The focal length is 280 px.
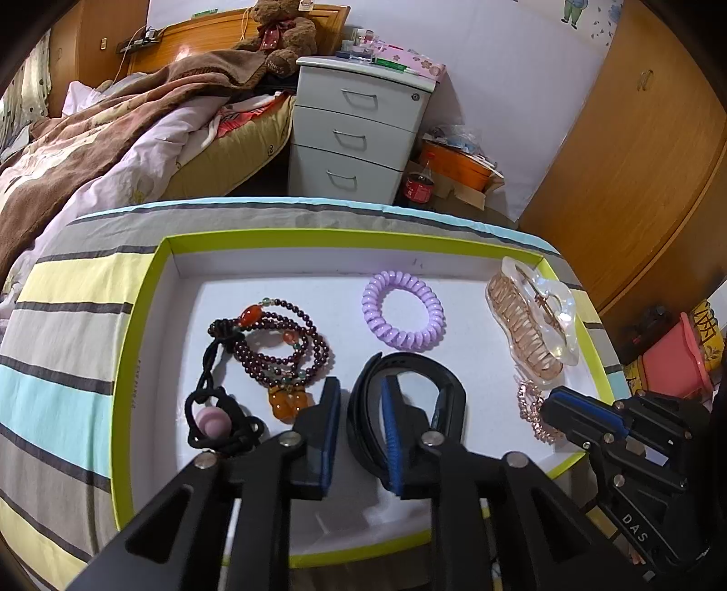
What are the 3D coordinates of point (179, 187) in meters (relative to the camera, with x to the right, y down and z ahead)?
(-0.386, -0.269, 0.462)

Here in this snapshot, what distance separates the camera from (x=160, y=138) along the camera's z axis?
0.349m

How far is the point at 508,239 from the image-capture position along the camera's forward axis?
0.261m

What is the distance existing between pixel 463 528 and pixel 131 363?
0.133 meters

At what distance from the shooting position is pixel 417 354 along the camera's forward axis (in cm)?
14.1

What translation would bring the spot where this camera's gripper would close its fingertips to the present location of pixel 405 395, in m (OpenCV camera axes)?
(0.024, 0.008, 0.008)

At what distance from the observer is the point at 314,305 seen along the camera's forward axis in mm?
158

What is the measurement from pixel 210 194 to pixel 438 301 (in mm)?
646

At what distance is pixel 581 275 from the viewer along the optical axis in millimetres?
636

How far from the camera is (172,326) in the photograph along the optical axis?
5.08 inches

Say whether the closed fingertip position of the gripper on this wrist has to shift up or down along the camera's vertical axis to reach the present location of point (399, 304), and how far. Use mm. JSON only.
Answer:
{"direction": "up", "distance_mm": 40}

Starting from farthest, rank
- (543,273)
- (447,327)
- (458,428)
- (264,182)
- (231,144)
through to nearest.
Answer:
(264,182)
(231,144)
(543,273)
(447,327)
(458,428)

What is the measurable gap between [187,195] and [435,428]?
0.648 m

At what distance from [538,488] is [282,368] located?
114 millimetres

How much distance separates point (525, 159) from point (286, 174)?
106.0cm

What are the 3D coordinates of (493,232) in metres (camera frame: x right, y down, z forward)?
(0.139, -0.083, 0.259)

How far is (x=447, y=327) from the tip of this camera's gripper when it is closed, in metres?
0.074

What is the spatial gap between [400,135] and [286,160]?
426 mm

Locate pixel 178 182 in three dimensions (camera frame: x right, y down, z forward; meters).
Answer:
(-0.385, -0.278, 0.454)

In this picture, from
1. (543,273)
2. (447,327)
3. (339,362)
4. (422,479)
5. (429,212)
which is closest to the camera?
(422,479)

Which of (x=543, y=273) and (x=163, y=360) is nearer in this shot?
(x=163, y=360)

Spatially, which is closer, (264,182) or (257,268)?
(257,268)

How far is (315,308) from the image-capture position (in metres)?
0.157

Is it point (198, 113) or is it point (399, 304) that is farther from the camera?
point (198, 113)

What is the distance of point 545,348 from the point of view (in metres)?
0.141

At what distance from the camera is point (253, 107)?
619 millimetres

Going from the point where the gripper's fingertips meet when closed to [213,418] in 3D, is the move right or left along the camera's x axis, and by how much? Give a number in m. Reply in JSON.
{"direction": "left", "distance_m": 0.055}
